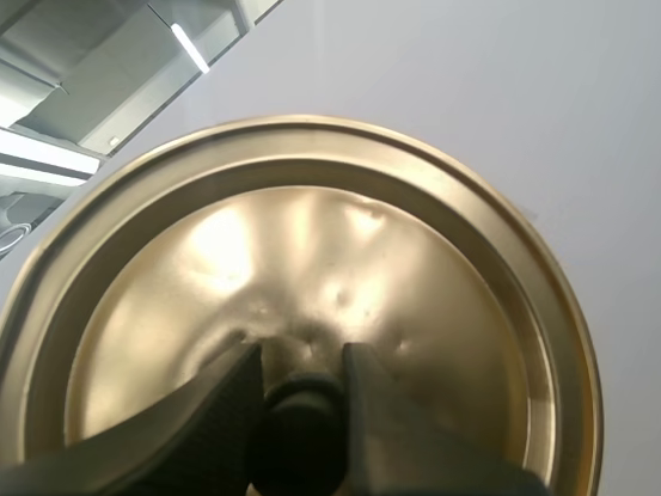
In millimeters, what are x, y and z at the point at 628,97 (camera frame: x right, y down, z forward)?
(230, -116, 344)

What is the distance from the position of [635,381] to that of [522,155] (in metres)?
0.167

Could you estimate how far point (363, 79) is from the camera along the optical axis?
0.376 meters

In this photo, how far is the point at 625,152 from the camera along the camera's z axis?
324mm

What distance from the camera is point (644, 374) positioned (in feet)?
0.887

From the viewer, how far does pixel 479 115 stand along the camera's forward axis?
1.157 feet

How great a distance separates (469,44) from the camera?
0.379m

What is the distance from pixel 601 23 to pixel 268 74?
0.920 ft

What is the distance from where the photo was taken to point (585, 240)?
0.303 m

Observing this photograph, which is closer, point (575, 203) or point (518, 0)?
point (575, 203)

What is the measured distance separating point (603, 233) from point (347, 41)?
0.250 metres

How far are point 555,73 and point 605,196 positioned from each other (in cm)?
11.7

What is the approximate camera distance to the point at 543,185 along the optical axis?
32.1 cm

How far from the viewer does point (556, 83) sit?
0.360 meters

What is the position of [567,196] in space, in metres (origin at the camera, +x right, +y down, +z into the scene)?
(0.166, -0.036, 0.317)

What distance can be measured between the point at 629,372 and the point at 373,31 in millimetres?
318

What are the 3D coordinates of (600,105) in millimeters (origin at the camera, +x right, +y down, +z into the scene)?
(208, -109, 345)

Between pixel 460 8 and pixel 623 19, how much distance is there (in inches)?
5.28

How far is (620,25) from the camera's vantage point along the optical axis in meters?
0.370
